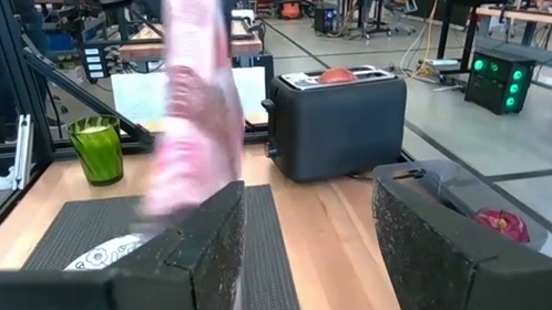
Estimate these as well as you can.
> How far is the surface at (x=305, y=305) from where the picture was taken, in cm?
42.5 centimetres
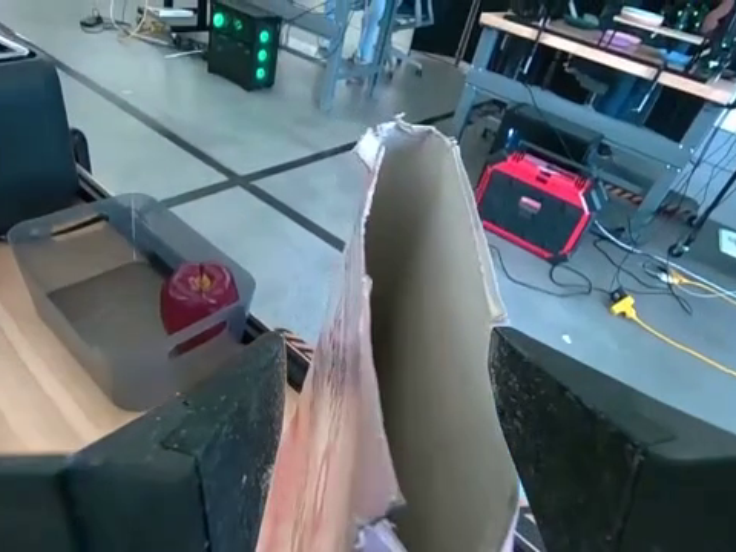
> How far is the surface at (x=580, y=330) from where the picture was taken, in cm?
204.1 centimetres
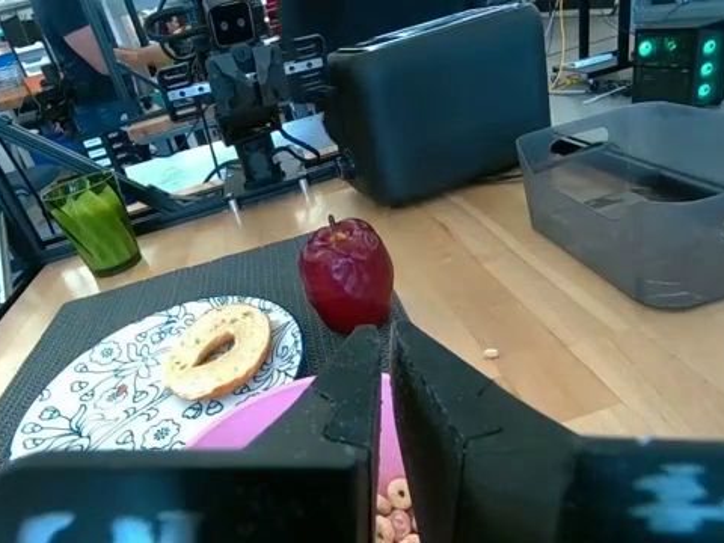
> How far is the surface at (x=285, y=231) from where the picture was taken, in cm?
59.1 centimetres
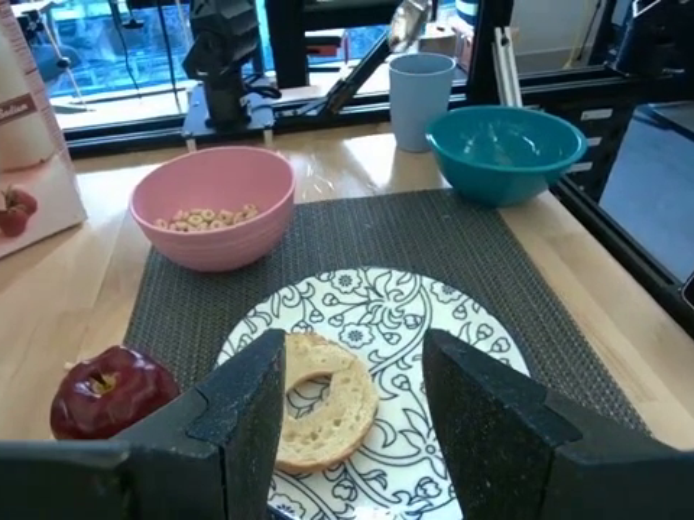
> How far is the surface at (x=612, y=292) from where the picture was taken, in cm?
40.6 centimetres
